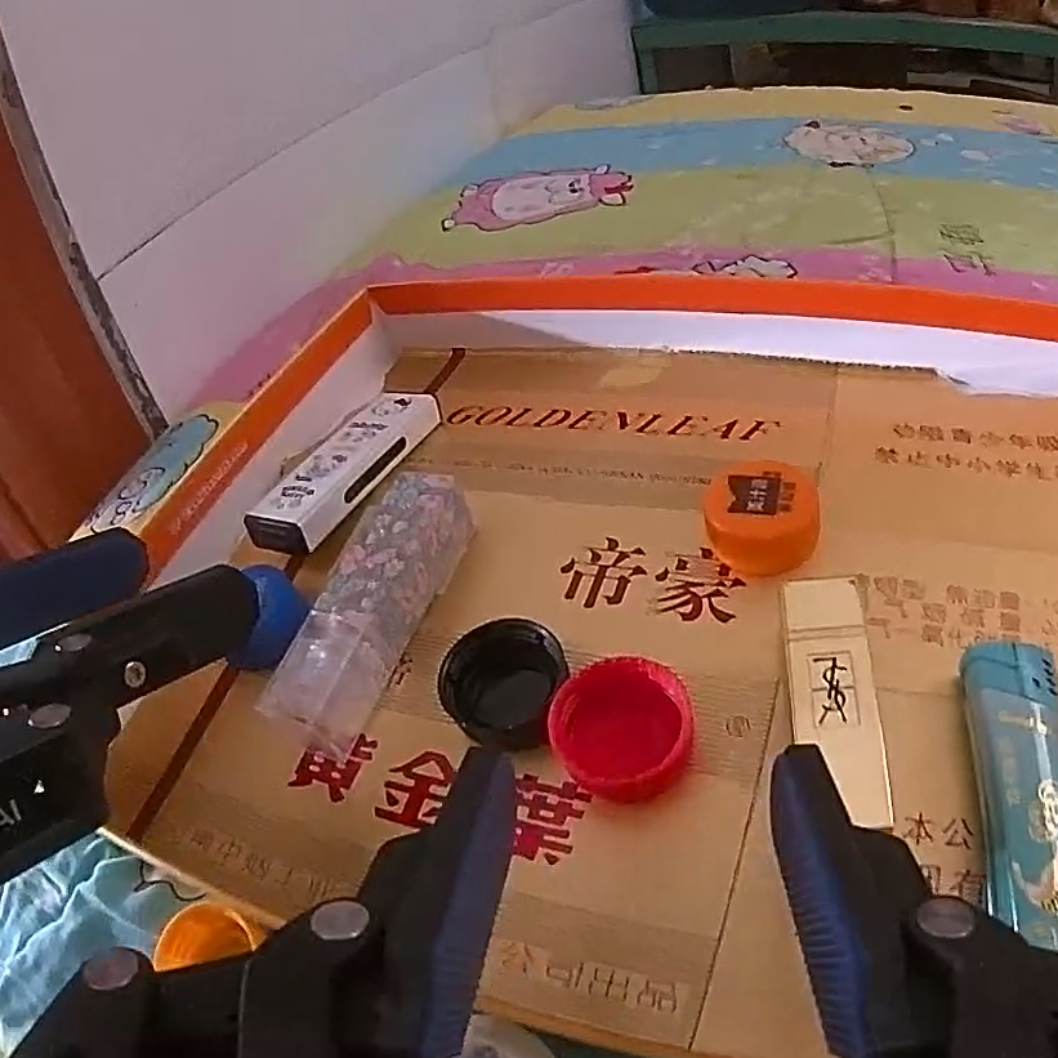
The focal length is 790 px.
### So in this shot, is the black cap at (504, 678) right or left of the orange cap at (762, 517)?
Left.

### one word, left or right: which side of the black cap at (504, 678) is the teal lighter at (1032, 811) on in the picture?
Right.

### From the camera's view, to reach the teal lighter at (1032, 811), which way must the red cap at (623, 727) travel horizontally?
Right.

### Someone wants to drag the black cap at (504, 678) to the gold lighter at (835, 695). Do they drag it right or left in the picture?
Right.

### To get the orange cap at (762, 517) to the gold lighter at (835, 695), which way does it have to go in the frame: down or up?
Down.

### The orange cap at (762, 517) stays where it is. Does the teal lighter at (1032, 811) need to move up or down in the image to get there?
Up.

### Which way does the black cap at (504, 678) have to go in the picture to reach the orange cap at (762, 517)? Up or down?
Up.

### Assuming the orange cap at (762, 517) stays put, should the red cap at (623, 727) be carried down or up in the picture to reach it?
Up.

